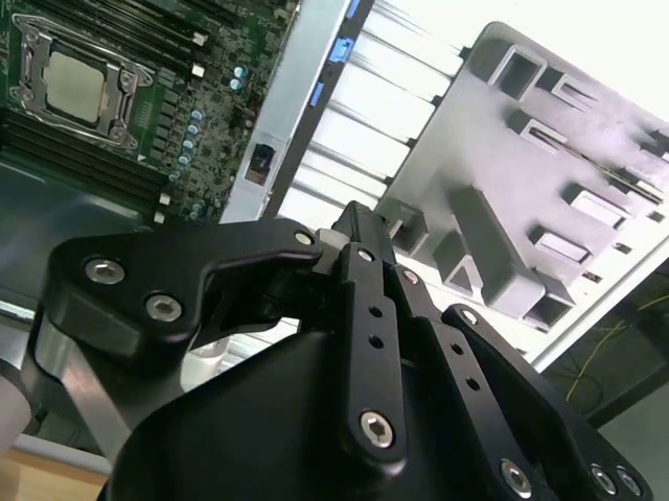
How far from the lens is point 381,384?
7.4cm

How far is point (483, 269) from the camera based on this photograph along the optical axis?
11.28 inches

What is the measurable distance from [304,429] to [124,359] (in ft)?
0.106

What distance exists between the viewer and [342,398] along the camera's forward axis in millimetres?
68

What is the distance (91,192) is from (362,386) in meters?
0.378

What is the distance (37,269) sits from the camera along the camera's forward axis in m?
0.279

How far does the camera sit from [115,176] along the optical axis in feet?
1.179

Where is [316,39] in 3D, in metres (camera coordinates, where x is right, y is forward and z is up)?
(-0.007, 0.163, 0.082)

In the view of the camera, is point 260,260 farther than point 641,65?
No

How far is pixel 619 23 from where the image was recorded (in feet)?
0.991

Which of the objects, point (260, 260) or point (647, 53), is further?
point (647, 53)

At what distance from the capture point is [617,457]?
3.49 inches

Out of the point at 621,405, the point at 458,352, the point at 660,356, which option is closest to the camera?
the point at 458,352

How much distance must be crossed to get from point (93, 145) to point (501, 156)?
0.345 metres

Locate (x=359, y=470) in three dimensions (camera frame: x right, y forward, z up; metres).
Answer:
(0.004, 0.060, -0.032)

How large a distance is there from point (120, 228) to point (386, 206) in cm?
23.6

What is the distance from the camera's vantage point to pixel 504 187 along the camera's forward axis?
366 millimetres

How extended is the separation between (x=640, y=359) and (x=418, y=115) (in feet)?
5.800

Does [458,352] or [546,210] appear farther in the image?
[546,210]

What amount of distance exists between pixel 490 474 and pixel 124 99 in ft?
1.156

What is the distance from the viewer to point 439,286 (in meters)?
0.435

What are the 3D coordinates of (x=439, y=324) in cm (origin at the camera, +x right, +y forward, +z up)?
(2.7, 10.4, -1.9)

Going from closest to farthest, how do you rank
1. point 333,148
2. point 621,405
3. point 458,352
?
1. point 458,352
2. point 333,148
3. point 621,405
